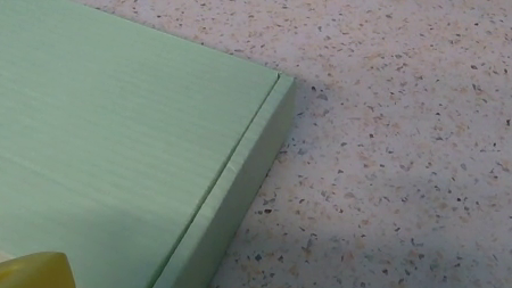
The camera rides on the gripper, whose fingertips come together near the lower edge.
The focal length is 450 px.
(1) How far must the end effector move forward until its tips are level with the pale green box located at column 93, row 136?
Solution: Roughly 6.6cm.
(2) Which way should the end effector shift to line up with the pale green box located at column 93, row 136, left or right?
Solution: Left.
